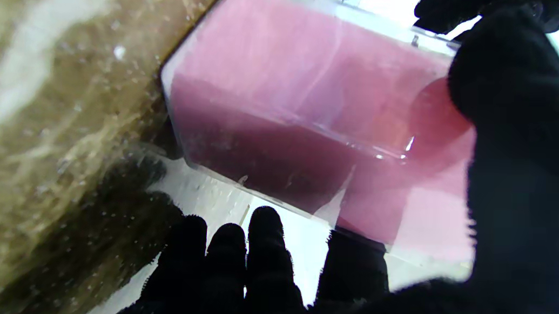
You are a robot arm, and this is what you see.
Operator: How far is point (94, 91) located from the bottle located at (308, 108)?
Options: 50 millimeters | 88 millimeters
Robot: 50 millimeters
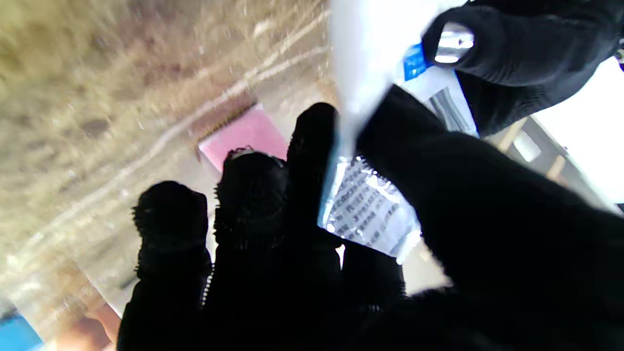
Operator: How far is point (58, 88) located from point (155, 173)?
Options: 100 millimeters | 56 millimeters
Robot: 100 millimeters
